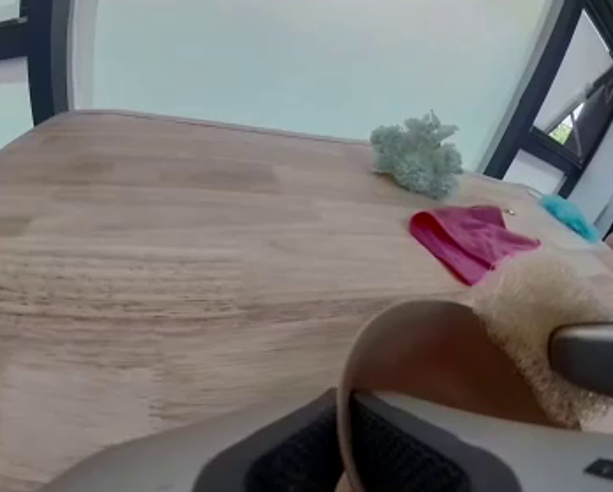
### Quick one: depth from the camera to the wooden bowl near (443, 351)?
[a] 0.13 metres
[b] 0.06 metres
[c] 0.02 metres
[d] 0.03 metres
a

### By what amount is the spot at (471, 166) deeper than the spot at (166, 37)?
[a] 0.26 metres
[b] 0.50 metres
b

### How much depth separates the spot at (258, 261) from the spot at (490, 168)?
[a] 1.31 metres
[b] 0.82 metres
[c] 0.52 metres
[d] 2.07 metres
b

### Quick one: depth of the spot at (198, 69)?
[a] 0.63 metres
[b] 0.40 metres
a

